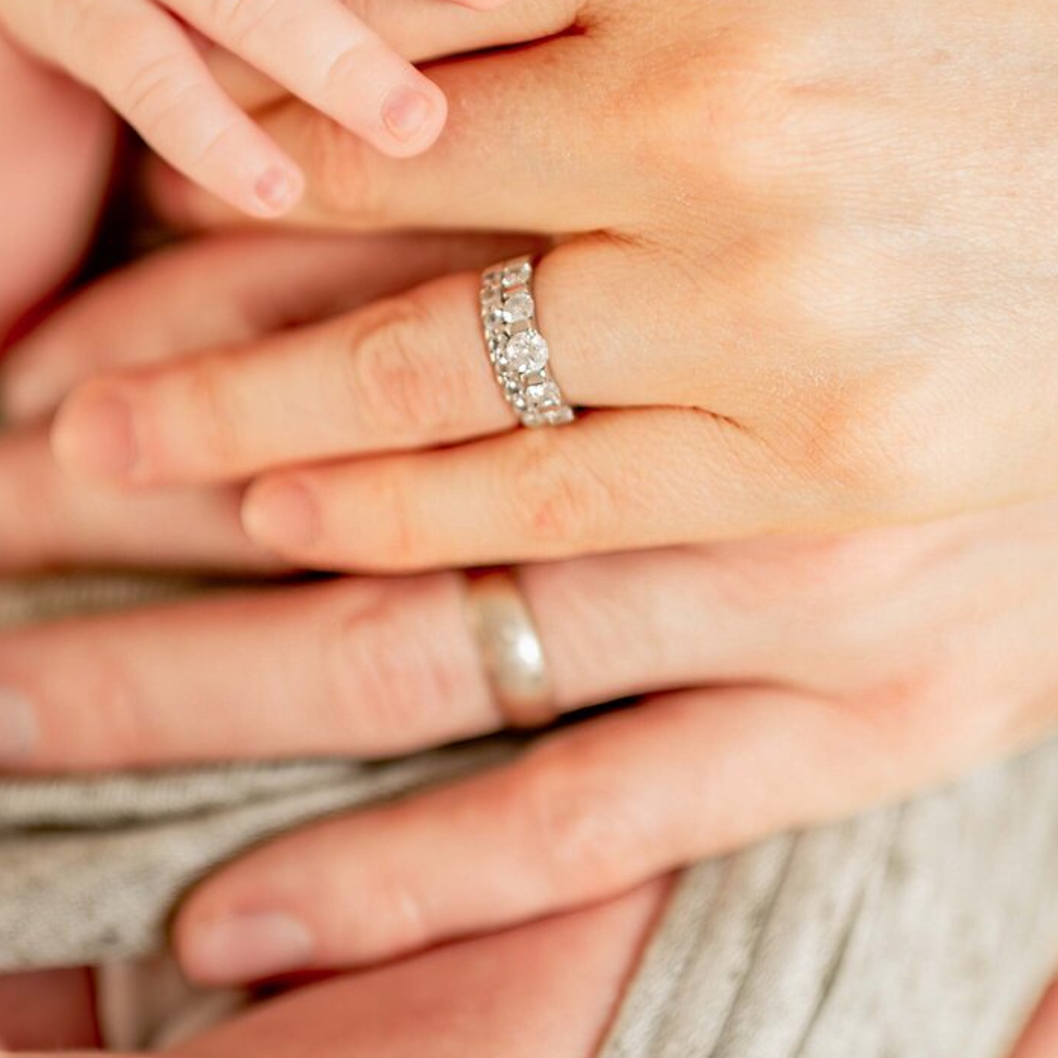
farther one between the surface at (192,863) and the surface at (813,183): the surface at (192,863)
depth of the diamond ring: 23.4cm
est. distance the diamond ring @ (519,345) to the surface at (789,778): 6.6cm
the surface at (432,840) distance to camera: 24.7cm
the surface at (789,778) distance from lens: 24.9cm
